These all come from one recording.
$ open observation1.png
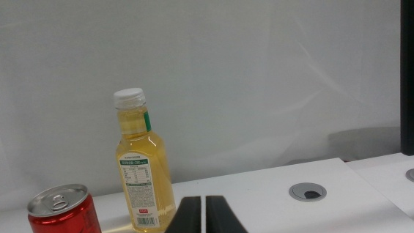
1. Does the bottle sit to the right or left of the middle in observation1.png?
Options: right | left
left
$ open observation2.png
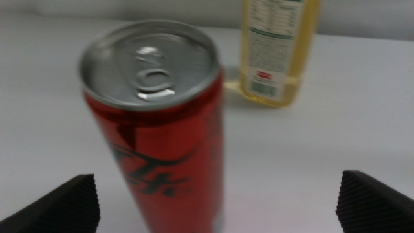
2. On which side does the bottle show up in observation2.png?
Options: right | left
right
